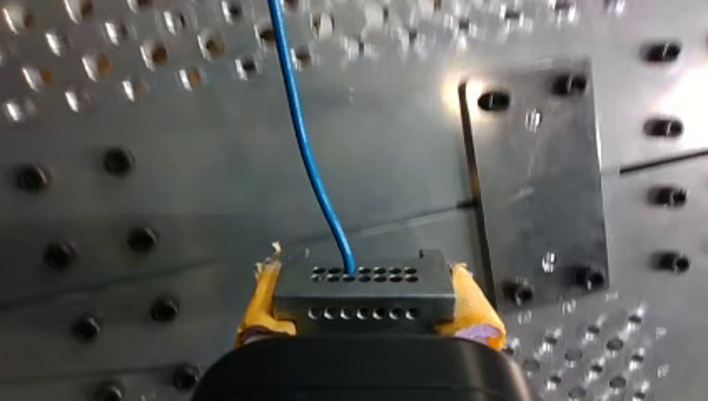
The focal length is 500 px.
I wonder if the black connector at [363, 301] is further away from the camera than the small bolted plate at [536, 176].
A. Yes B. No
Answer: B
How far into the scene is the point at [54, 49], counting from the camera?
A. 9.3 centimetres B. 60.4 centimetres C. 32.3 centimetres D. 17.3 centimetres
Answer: D
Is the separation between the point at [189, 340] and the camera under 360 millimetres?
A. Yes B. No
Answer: A
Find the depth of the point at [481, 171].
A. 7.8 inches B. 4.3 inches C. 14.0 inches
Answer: A
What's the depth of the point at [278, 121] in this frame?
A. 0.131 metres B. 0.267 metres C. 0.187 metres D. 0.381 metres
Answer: C
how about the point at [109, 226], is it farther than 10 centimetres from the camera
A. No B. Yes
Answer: B
